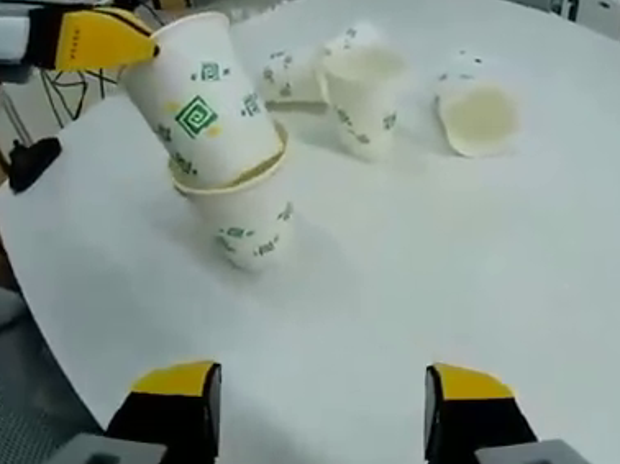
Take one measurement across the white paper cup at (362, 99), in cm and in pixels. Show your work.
Real size ≈ 5.8 cm
Opposite edges: (329, 93), (398, 107)
Apparent size = √((398 - 329)² + (107 - 93)²) = 70 px
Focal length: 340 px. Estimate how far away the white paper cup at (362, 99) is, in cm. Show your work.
Distance = focal length × real size / apparent size = 340 × 5.8 / 70 = 28.2 cm
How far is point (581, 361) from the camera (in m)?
0.16
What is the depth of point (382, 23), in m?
0.60
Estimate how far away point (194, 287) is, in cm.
22.8
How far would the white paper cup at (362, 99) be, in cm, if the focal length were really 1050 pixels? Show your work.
Distance = focal length × real size / apparent size = 1050 × 5.8 / 70 = 87.0 cm
